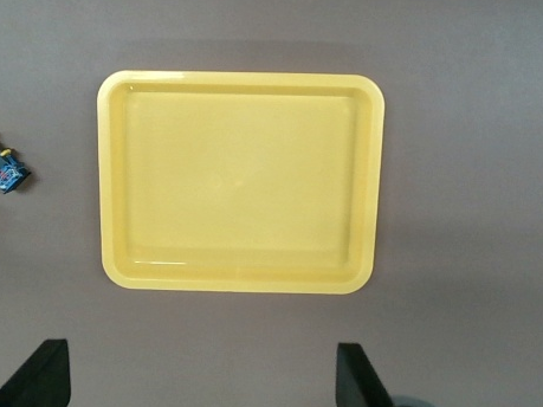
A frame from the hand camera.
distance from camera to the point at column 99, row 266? Approximately 58.3 cm.
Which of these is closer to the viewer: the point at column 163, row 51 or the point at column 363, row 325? The point at column 163, row 51.
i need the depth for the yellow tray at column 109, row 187 Approximately 53.5 cm.
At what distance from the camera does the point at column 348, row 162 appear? Approximately 57.3 cm.
